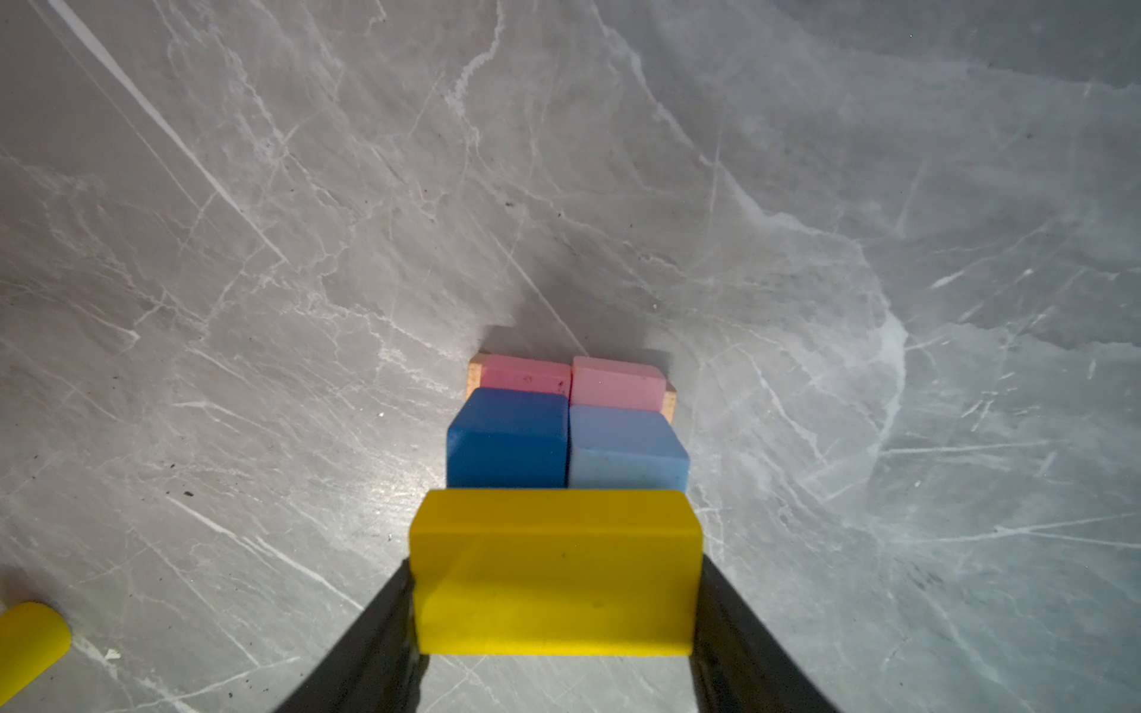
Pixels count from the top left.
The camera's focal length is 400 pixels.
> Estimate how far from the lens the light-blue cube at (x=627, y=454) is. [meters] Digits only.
0.097
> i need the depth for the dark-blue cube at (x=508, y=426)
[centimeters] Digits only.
10.0
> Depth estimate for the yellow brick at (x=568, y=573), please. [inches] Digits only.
3.3
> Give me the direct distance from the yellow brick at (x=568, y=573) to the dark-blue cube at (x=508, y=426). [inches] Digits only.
1.3
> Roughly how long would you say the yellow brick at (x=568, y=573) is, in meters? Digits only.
0.059
